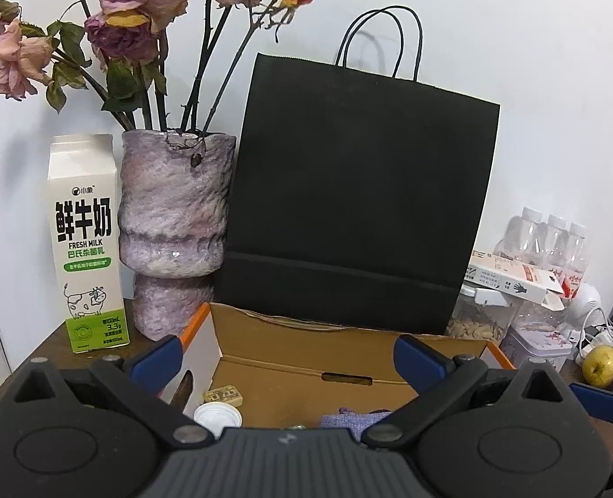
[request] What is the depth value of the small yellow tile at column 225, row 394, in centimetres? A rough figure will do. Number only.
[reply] 28
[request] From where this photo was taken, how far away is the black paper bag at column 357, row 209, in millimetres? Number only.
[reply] 313
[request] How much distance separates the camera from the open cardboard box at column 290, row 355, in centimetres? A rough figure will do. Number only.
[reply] 34
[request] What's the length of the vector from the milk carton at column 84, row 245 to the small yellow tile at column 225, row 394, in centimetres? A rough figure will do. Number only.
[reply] 20
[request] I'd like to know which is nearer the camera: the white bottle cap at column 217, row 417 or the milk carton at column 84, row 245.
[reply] white bottle cap
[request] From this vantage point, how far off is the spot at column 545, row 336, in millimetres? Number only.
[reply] 376
